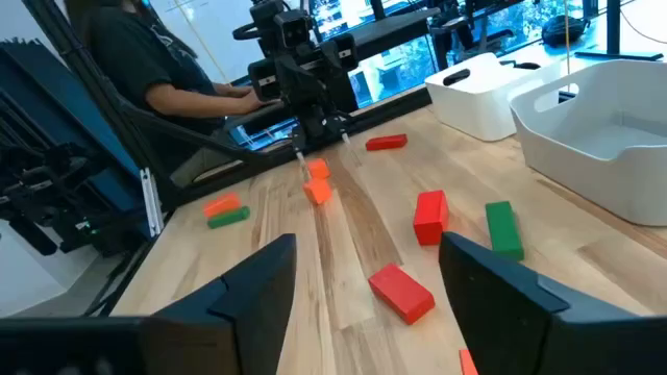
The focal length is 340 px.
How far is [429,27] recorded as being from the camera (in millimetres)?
1103

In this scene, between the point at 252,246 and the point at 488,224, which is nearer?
the point at 488,224

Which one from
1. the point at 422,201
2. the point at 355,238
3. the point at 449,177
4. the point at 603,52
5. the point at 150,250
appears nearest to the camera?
the point at 422,201

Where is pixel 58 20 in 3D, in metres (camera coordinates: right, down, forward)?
(-0.506, -0.301, 0.599)

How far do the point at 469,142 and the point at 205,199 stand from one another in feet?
1.81

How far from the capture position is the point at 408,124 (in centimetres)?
69.5

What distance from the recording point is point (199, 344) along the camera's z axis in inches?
1.88

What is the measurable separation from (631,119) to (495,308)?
0.46 m

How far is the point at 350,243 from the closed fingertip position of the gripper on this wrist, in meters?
0.31

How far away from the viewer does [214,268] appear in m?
0.48

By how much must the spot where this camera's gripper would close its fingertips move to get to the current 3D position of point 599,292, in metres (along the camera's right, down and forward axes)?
(0.183, 0.059, 0.141)

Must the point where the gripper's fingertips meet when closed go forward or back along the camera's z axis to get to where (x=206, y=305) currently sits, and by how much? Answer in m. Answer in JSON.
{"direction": "back", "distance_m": 0.047}

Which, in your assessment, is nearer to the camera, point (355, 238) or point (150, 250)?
point (355, 238)

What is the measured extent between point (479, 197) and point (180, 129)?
61.1 cm

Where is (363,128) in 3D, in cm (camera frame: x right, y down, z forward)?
(5.0, -13.4, 75.8)

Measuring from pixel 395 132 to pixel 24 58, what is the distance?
3.14m

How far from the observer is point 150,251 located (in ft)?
1.99

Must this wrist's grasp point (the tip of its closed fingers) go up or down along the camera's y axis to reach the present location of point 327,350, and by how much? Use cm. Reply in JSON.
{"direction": "down", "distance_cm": 12.6}

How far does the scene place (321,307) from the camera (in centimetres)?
34.3

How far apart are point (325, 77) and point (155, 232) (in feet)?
1.52

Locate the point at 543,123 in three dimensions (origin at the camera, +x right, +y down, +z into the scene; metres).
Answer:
(0.254, -0.081, 0.420)

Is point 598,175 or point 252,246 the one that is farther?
point 252,246

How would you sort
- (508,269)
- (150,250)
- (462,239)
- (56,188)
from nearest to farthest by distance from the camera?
(508,269)
(462,239)
(150,250)
(56,188)

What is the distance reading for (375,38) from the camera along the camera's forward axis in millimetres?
1067

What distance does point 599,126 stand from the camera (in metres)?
0.42

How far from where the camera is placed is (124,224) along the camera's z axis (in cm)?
78.5

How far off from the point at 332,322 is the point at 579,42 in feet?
13.38
